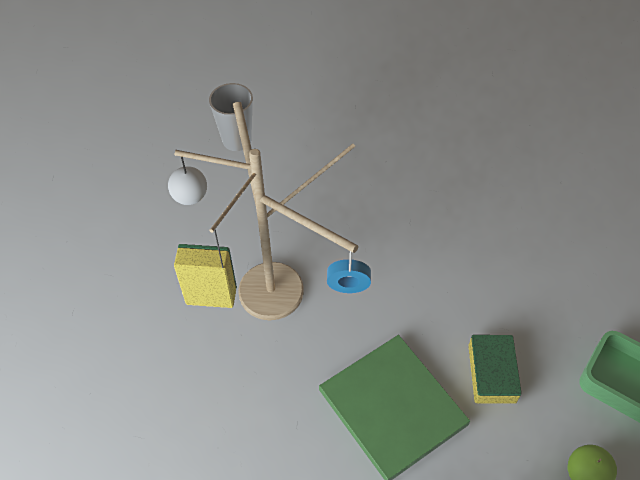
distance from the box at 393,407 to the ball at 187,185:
0.48 m
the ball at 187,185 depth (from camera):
1.09 m
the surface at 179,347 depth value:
1.30 m
